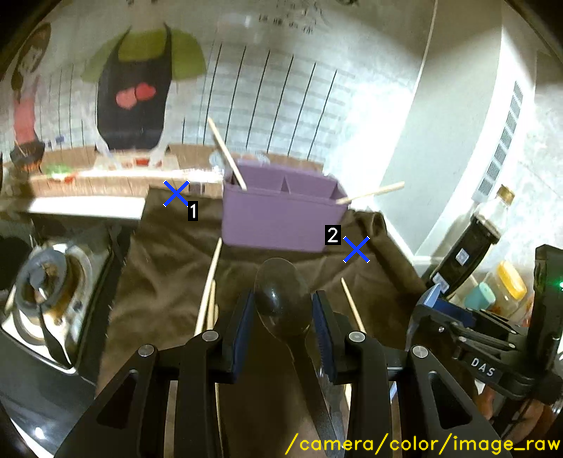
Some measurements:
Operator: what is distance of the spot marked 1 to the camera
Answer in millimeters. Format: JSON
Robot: {"value_mm": 366}
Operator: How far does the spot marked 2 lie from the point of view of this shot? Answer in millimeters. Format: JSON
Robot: {"value_mm": 387}
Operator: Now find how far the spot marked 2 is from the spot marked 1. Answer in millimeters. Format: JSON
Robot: {"value_mm": 353}
